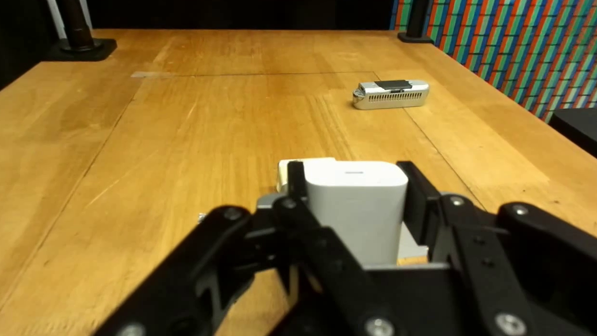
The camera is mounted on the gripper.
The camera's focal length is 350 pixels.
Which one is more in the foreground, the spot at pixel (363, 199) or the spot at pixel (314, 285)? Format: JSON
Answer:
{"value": "spot at pixel (314, 285)"}
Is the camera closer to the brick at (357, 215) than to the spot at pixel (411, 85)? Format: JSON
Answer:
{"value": true}
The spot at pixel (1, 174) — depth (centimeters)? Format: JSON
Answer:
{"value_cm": 29}
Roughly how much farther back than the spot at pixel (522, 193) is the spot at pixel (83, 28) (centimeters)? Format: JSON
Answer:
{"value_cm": 23}
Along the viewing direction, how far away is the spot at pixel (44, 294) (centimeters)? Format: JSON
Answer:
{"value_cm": 20}
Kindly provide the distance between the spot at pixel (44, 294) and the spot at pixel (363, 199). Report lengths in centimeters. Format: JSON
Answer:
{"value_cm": 19}
